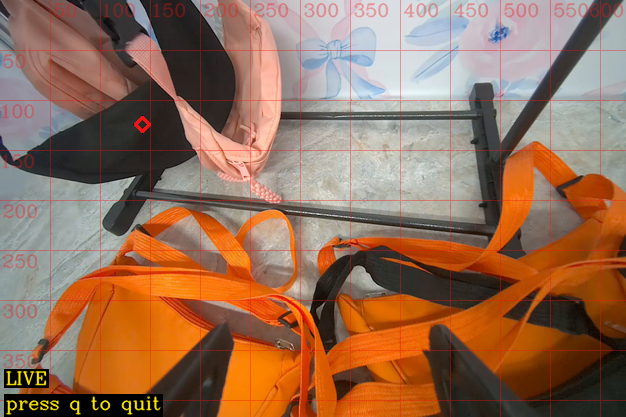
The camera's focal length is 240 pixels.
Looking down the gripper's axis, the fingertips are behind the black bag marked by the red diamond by 24.6 cm.
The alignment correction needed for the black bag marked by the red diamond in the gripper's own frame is 23.9 cm to the left and 3.0 cm up.
